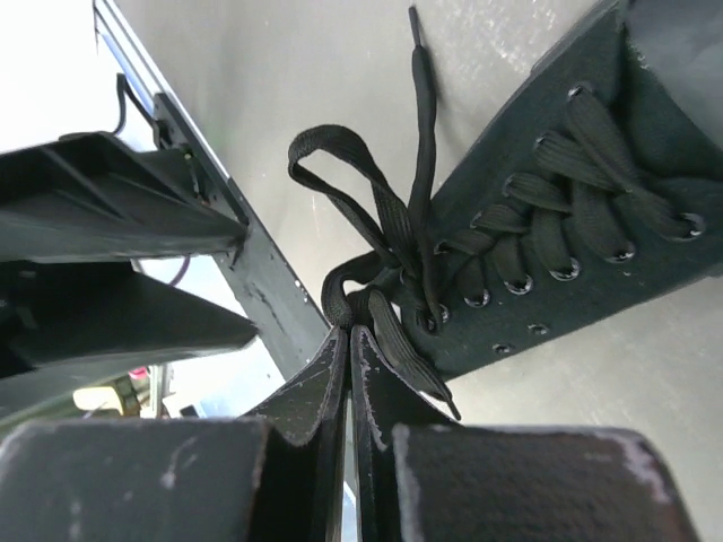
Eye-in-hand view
depth from camera for the spot at pixel x=519, y=237
(in centimeters) No need to be exact.

Somewhere near 14 cm.

depth from camera for the spot at pixel x=35, y=271
(in centimeters) No need to be exact.

Somewhere near 17 cm.

depth from camera for the spot at pixel x=411, y=254
(in centimeters) No need to be exact.

Somewhere near 16 cm.

depth from camera for the spot at pixel x=397, y=163
(in centimeters) No need to be exact.

Somewhere near 25 cm.

depth from camera for the spot at pixel x=693, y=401
(in centimeters) No need to be exact.

Somewhere near 17 cm.

depth from camera for the spot at pixel x=367, y=308
(in centimeters) No need to be exact.

Somewhere near 18 cm.

the depth at the spot at pixel x=398, y=367? (in centimeters) No need to be exact.

Looks like 18 cm.

